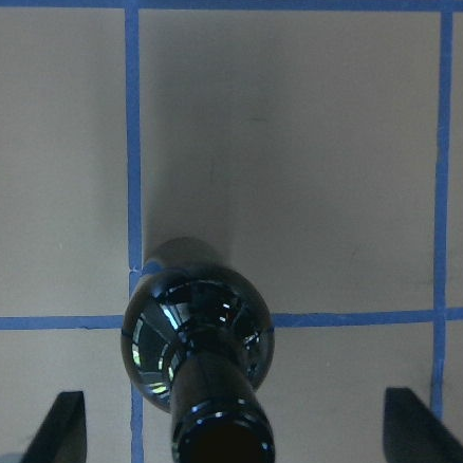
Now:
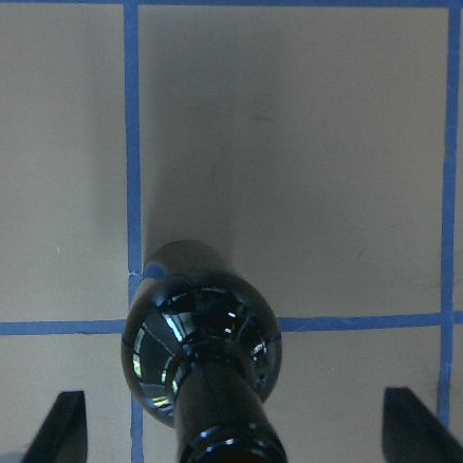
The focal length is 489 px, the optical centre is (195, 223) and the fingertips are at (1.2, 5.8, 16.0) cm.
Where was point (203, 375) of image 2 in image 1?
[197, 359]
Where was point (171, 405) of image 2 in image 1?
[168, 391]
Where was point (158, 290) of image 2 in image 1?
[156, 282]
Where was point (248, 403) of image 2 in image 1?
[239, 383]
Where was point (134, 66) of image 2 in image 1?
[135, 67]
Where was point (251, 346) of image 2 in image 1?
[244, 335]
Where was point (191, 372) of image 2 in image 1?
[187, 359]
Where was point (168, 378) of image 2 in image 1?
[164, 365]
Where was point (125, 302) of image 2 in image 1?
[125, 298]
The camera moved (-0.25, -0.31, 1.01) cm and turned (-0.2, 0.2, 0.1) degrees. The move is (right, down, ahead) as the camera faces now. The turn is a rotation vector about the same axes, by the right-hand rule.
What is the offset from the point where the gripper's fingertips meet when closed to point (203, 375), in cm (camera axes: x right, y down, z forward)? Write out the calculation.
Match in image 1: (197, 359)
Lens distortion: small
With the camera's turn undone = (197, 359) rotated by (0.2, -0.2, -0.1) degrees = (196, 357)
Disparity in y = 357 - 375 = -18 px
Pixels from centre = 357 - 223 = 134 px
Depth = (focal length * move down - pixels from centre * move ahead) / disparity = (489 * (-0.31) - 134 * 1.01) / (-18) = (-151.59 - 135.34) / (-18) = -286.93 / (-18) = 15.9 cm
Right of the camera = (x - centre x) * depth / focal length = (203 - 195) * 15.9 / 489 = 0.3 cm
Down from the camera = (y - centre y) * depth / focal length = (375 - 223) * 15.9 / 489 = 4.9 cm
From the fingertips = (right, down, depth) - fingertips = (0.3, 4.9, 15.9) - (1.2, 5.8, 16.0) = (-0.9, -0.9, -0.1) cm
Between the fingers? yes
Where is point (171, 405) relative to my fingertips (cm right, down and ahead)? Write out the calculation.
Match in image 1: (168, 391)
Lens distortion: small
With the camera's turn undone = (168, 391) rotated by (0.2, -0.2, -0.1) degrees = (167, 389)
Disparity in y = 389 - 405 = -16 px
Pixels from centre = 389 - 223 = 166 px
Depth = (focal length * move down - pixels from centre * move ahead) / disparity = (489 * (-0.31) - 166 * 1.01) / (-16) = (-151.59 - 167.66) / (-16) = -319.25 / (-16) = 20.0 cm
Right of the camera = (x - centre x) * depth / focal length = (171 - 195) * 20.0 / 489 = -1.0 cm
Down from the camera = (y - centre y) * depth / focal length = (405 - 223) * 20.0 / 489 = 7.4 cm
From the fingertips = (right, down, depth) - fingertips = (-1.0, 7.4, 20.0) - (1.2, 5.8, 16.0) = (-2.2, 1.6, 4.0) cm
Between the fingers? no
